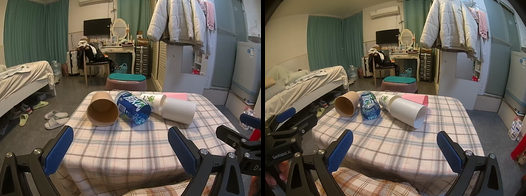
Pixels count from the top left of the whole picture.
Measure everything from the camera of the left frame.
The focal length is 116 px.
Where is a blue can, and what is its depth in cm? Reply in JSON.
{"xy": [134, 108], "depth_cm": 30.7}
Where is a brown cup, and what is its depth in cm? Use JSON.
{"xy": [103, 108], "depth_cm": 38.2}
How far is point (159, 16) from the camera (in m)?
0.869
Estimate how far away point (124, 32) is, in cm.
248.2
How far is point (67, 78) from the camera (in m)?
2.659
